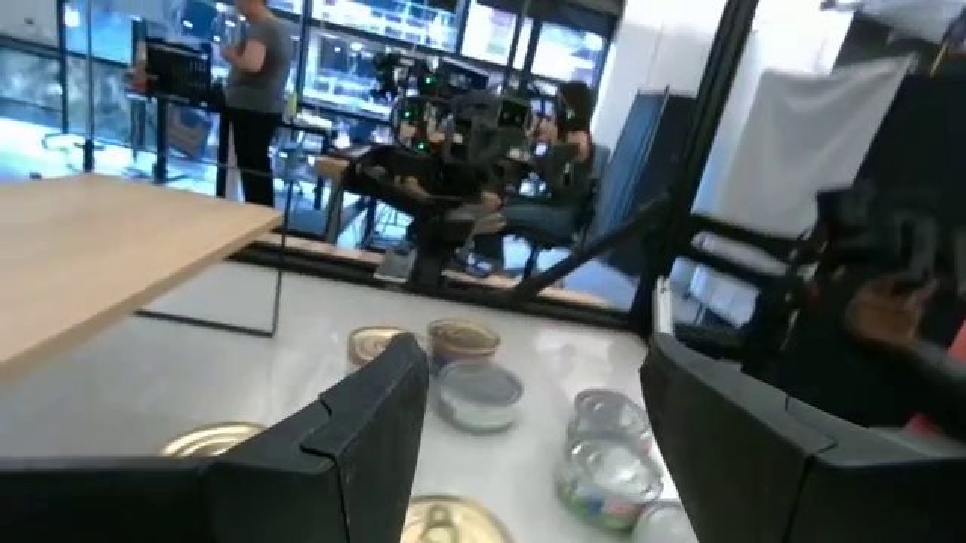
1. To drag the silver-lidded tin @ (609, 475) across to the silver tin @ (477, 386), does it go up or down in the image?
up
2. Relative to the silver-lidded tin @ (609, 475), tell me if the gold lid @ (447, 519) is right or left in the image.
left
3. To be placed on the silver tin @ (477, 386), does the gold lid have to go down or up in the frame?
up
